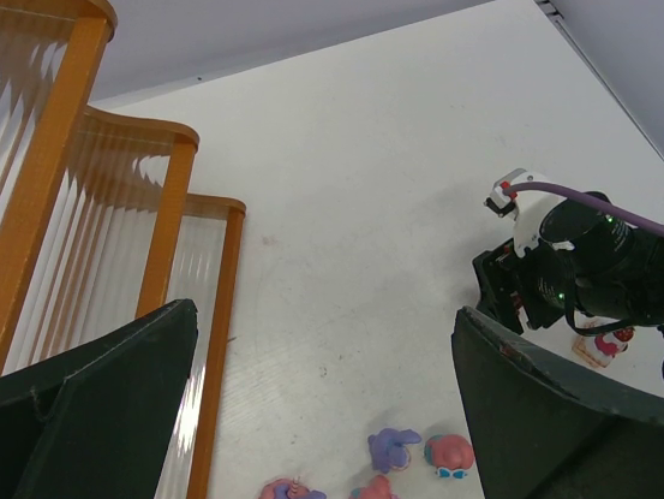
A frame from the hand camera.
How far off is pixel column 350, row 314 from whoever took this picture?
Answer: 57.5 centimetres
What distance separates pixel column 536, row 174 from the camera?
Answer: 47.0 centimetres
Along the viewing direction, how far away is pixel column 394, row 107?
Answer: 71.2 centimetres
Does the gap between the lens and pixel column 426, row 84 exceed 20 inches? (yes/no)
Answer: yes
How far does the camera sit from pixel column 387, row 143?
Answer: 68.3 centimetres
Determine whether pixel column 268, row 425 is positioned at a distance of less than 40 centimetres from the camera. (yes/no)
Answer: no
